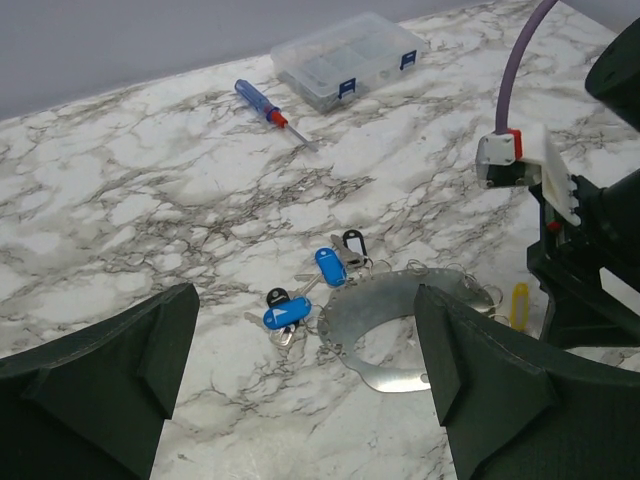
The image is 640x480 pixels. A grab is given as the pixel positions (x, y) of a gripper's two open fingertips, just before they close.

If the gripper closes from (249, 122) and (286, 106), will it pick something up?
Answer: Yes

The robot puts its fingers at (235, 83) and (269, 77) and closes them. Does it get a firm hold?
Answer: No

